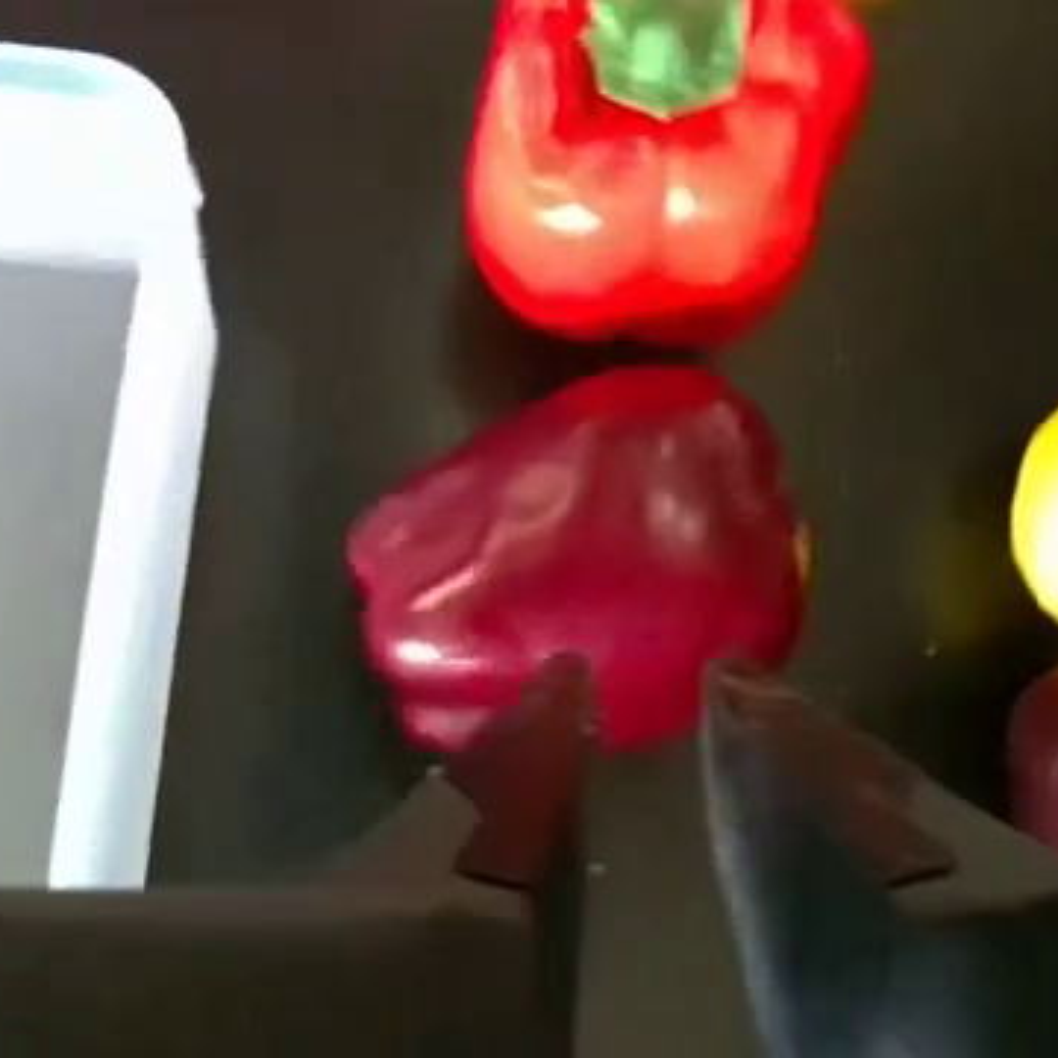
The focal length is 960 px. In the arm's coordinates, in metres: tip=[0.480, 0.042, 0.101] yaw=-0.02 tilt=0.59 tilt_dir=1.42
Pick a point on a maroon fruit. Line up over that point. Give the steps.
Maroon fruit: pixel (583, 574)
Spot straight below the gripper: (579, 733)
Gap right in the image ≈ -0.004 m
Gap up in the image ≈ 0.025 m
Image right, in the arm's axes = (cos(yaw), sin(yaw)) = (cos(-0.02), sin(-0.02)) = (1.000, -0.020)
Image up, in the arm's axes = (-sin(yaw), cos(yaw)) = (0.020, 1.000)
Move = gap right · image right + gap up · image up = -0.004 · (1.000, -0.020) + 0.025 · (0.020, 1.000) = (-0.004, 0.025) m
Goal = tip + move = (0.480, 0.042) + (-0.004, 0.025) = (0.476, 0.067) m
Distance to move = √((-0.004)² + 0.025²) = 0.025 m
Lined up to begin with (within 0.02 m)? 0.025 ≥ 0.02, so no
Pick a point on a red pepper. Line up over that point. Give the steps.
Red pepper: pixel (656, 148)
Spot straight below the gripper: (579, 733)
Gap right in the image ≈ 0.008 m
Gap up in the image ≈ 0.103 m
Image right, in the arm's axes = (cos(yaw), sin(yaw)) = (cos(-0.02), sin(-0.02)) = (1.000, -0.020)
Image up, in the arm's axes = (-sin(yaw), cos(yaw)) = (0.020, 1.000)
Move = gap right · image right + gap up · image up = 0.008 · (1.000, -0.020) + 0.103 · (0.020, 1.000) = (0.010, 0.103) m
Goal = tip + move = (0.480, 0.042) + (0.010, 0.103) = (0.490, 0.145) m
Distance to move = √(0.010² + 0.103²) = 0.103 m
Lined up to begin with (within 0.02 m)? 0.103 ≥ 0.02, so no
